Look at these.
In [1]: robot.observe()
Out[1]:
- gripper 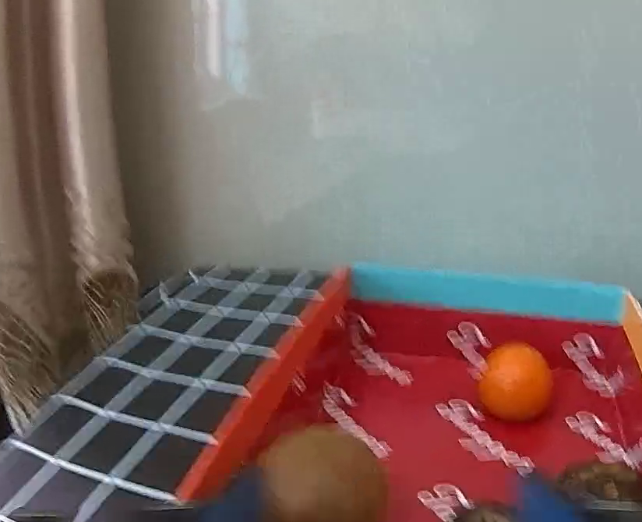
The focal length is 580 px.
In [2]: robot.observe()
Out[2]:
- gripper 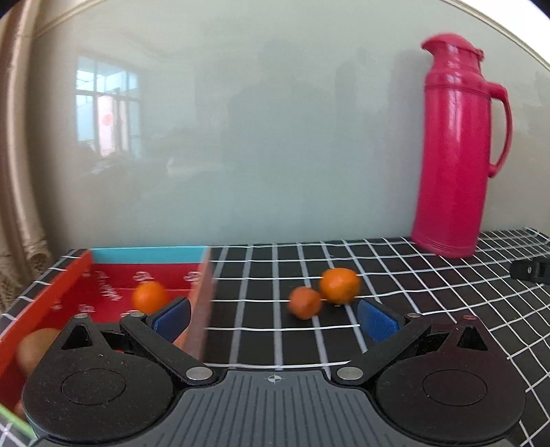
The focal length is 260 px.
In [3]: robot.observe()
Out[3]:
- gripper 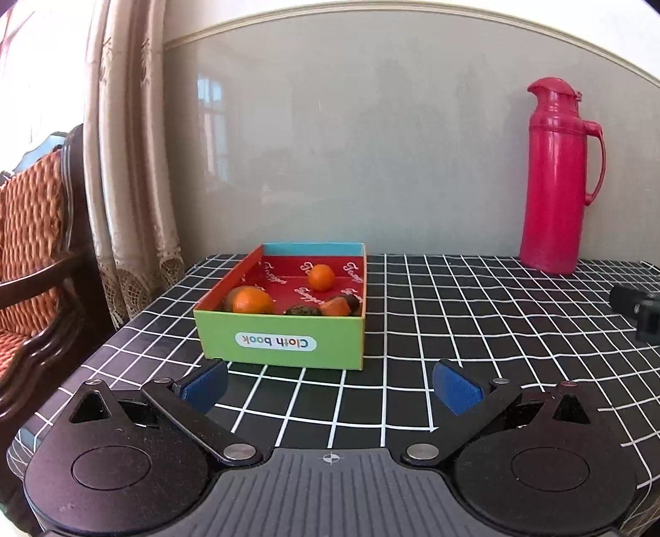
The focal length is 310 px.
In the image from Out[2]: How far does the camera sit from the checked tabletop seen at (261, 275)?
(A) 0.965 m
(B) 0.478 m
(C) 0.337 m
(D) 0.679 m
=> C
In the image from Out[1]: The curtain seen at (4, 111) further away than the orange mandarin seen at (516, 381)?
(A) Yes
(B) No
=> A
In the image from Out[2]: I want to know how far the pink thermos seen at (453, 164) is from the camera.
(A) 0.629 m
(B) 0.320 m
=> B
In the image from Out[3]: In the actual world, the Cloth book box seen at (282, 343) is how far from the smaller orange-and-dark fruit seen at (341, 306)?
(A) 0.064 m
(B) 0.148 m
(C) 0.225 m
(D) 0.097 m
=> D
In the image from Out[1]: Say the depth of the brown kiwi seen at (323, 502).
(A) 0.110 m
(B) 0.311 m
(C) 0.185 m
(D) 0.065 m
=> C
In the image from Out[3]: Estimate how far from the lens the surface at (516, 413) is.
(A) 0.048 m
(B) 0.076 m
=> B
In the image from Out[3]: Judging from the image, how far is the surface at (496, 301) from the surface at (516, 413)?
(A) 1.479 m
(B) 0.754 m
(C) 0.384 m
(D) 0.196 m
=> C
